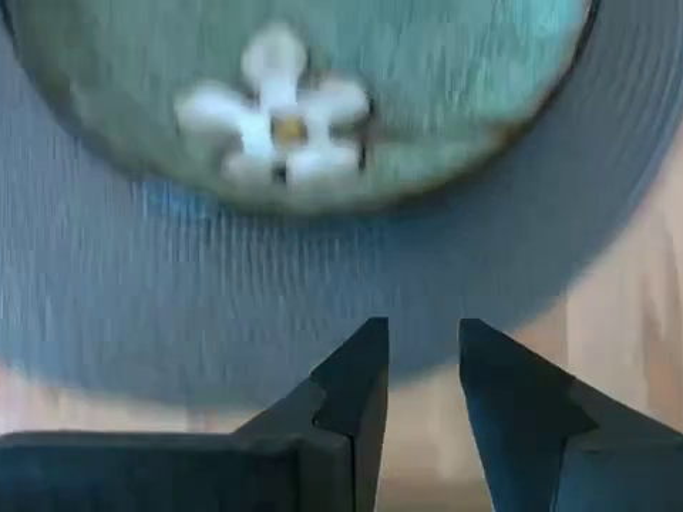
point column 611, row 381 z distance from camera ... 15.6 cm.
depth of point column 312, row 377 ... 7.5 cm.
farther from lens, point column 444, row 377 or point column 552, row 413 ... Point column 444, row 377.
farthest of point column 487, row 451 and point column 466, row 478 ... Point column 466, row 478.
